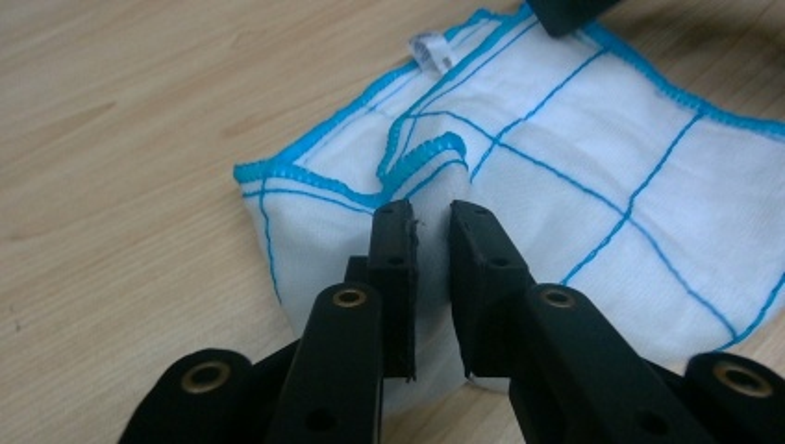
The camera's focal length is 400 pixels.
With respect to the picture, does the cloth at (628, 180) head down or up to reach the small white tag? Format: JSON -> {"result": "up"}
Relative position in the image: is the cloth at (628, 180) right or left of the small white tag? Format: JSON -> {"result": "right"}
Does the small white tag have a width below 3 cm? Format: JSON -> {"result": true}
